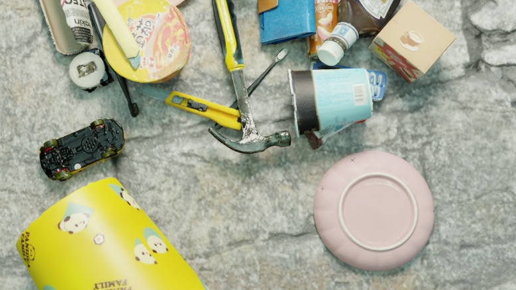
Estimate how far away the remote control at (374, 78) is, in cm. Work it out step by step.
Opposite edges: (310, 69), (386, 82)
True size across the view ≈ 12.7 cm
Size in the image = √((386 − 310)² + (82 − 69)²) = 77 px
Focal length ≈ 610 px
Distance from the camera = focal length × true size / size in the image = 610 × 12.7 / 77 = 100.6 cm
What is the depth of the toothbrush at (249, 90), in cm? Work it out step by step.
Opposite edges: (287, 48), (215, 127)
True size across the view ≈ 17.9 cm
Size in the image = √((287 − 215)² + (127 − 48)²) = 107 px
Distance from the camera = focal length × true size / size in the image = 610 × 17.9 / 107 = 102.0 cm
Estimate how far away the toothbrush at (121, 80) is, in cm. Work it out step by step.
Opposite edges: (89, 3), (135, 116)
True size across the view ≈ 21.0 cm
Size in the image = √((135 − 89)² + (116 − 3)²) = 122 px
Distance from the camera = focal length × true size / size in the image = 610 × 21.0 / 122 = 105.0 cm
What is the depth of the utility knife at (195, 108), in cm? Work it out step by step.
Opposite edges: (137, 89), (240, 121)
True size across the view ≈ 18.1 cm
Size in the image = √((240 − 137)² + (121 − 89)²) = 108 px
Distance from the camera = focal length × true size / size in the image = 610 × 18.1 / 108 = 102.2 cm
